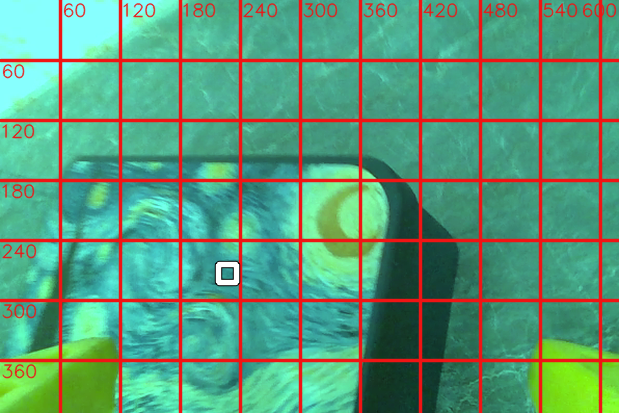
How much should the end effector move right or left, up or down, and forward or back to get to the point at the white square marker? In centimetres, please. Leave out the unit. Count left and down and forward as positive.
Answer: (2.9, -0.2, 3.2)
